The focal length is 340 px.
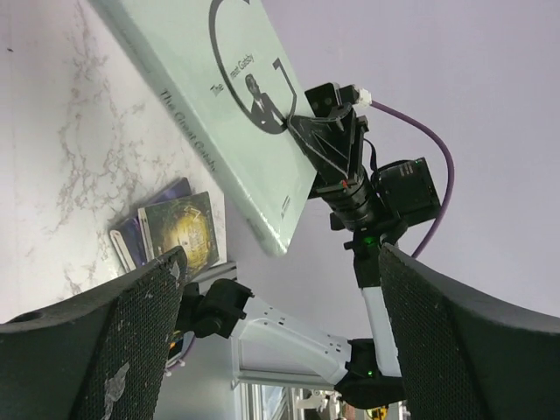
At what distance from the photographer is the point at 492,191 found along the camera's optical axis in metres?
0.74

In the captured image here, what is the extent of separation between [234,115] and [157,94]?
5.0 cm

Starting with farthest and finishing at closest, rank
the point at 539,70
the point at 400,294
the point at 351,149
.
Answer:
the point at 539,70 > the point at 351,149 > the point at 400,294

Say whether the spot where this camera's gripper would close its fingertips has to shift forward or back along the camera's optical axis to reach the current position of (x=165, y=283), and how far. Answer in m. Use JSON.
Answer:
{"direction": "back", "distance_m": 0.025}

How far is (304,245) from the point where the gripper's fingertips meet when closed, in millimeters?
709

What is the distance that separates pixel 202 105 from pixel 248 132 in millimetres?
43

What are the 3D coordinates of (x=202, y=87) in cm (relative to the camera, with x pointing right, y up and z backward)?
(-4.6, 7.0, -19.2)

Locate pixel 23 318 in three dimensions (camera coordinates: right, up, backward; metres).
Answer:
(-0.061, -0.025, -0.079)

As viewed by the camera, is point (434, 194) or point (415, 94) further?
point (415, 94)

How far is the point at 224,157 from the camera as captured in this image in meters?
0.20

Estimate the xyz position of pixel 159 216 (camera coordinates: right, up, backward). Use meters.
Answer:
(-0.198, -0.009, -0.542)

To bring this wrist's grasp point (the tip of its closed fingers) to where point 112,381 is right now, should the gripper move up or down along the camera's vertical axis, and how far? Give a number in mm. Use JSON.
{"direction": "down", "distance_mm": 25}

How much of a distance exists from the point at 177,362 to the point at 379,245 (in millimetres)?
440

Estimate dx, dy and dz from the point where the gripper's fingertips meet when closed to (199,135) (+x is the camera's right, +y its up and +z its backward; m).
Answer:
(-0.046, 0.061, -0.042)

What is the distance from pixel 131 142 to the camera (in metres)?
0.55

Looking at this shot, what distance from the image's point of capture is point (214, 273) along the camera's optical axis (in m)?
0.79

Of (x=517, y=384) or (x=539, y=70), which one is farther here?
(x=539, y=70)

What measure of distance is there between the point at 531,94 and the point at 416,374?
836mm

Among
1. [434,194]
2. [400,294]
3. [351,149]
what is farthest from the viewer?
[434,194]

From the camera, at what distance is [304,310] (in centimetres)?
85.8

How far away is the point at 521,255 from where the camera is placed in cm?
73.1

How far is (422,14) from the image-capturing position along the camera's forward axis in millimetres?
773

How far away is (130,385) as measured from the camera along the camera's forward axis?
0.319ft

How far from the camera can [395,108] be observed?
2.599 feet

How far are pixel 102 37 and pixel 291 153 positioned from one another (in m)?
0.40

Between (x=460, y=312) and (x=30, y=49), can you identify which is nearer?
(x=460, y=312)

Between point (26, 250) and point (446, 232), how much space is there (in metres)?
0.76
